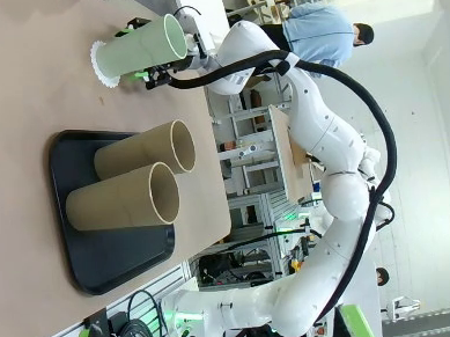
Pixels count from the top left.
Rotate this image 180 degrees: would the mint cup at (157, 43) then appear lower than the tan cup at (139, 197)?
yes
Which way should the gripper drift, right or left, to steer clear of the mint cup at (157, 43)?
right
